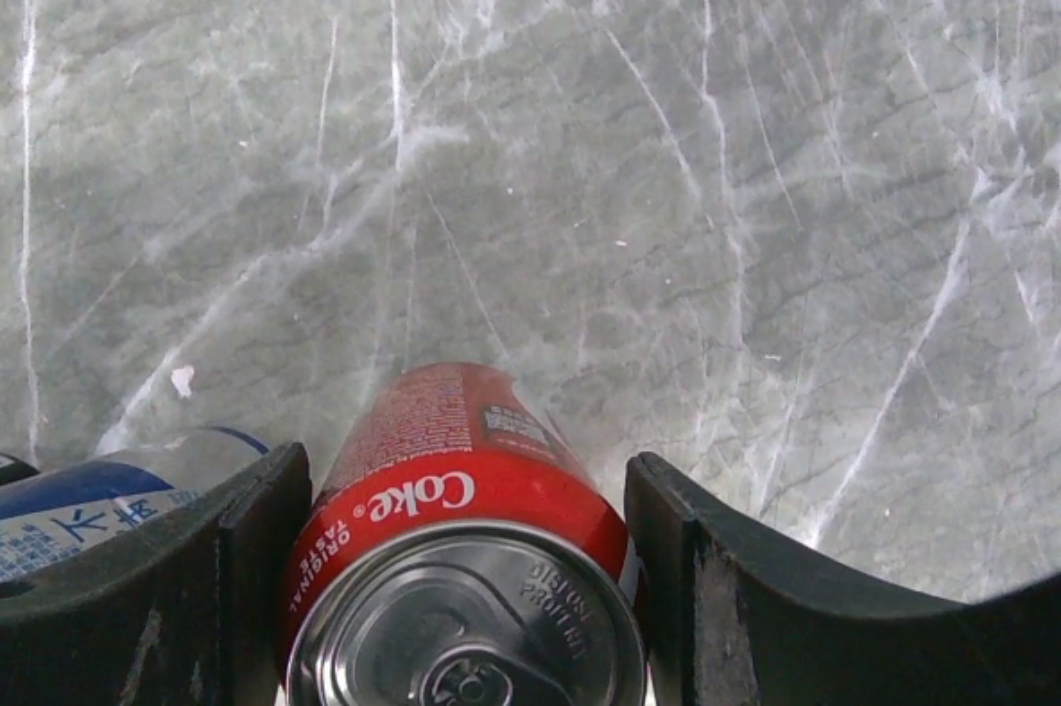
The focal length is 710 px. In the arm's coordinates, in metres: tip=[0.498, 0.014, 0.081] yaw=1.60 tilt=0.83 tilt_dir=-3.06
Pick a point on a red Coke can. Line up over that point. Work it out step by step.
Red Coke can: pixel (454, 547)
Where the gripper would land: (486, 457)
Error right in the picture: about 0.000 m
Error up in the picture: about -0.005 m
Picture right, in the arm's axes = (cos(yaw), sin(yaw)) = (cos(1.60), sin(1.60)) = (-0.029, 1.000)
Picture up, in the arm's axes = (-sin(yaw), cos(yaw)) = (-1.000, -0.029)
Move = error right * picture right + error up * picture up = 0.000 * (-0.029, 1.000) + (-0.005) * (-1.000, -0.029) = (0.005, 0.000) m
New position = tip + move = (0.498, 0.014) + (0.005, 0.000) = (0.503, 0.014) m
Length of the move = sqrt(0.005^2 + 0.000^2) = 0.005 m
Lined up before the move (within 0.02 m)? 0.005 < 0.02, so yes
